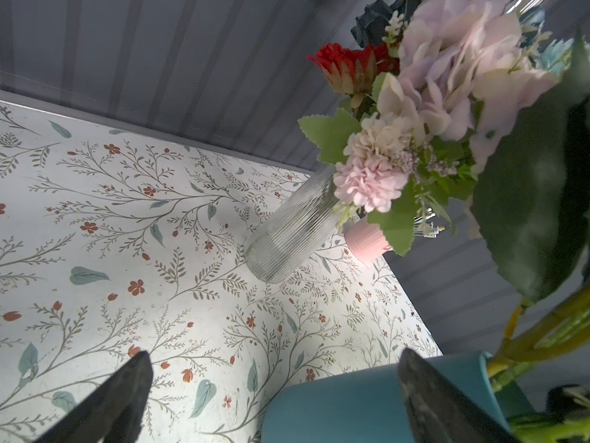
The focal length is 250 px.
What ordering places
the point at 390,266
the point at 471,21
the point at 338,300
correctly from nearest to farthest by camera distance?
the point at 471,21
the point at 338,300
the point at 390,266

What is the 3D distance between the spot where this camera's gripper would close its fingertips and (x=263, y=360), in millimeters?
235

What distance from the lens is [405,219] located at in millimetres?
169

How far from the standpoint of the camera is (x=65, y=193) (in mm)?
251

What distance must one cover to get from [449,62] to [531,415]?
0.20m

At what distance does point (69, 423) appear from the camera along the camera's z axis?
2.26 inches

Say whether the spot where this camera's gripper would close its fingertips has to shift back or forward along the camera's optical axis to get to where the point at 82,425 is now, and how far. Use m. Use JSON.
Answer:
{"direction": "back", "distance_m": 0.037}

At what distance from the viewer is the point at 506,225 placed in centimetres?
13.2

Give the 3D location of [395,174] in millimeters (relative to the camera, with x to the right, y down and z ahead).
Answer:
(58, -25, 150)

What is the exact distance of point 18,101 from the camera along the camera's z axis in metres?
0.27

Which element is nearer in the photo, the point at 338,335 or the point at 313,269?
the point at 338,335

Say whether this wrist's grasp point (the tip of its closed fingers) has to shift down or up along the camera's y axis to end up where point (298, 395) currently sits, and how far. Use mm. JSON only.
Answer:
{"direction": "down", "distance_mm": 115}

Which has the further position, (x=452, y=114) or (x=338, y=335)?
(x=338, y=335)

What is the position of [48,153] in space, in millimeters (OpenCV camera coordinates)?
(-285, -74, 261)

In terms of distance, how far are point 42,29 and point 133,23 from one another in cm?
9.7

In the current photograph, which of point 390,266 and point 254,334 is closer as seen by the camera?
point 254,334

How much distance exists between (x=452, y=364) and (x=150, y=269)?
11.32 inches

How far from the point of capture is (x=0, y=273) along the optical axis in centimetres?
18.6

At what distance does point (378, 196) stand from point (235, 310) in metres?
0.24

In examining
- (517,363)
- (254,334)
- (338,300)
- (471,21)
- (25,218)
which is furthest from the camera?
(338,300)

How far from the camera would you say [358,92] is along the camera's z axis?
0.23 metres

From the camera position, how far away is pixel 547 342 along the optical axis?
0.15 meters

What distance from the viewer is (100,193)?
277mm

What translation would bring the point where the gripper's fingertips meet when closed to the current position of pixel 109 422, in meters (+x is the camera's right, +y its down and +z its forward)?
(-0.045, 0.004, -0.028)

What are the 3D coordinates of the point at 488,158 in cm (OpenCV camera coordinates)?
(9.7, -3.0, 13.5)

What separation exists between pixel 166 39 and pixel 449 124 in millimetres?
367

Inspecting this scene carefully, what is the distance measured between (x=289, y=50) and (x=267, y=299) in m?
0.38
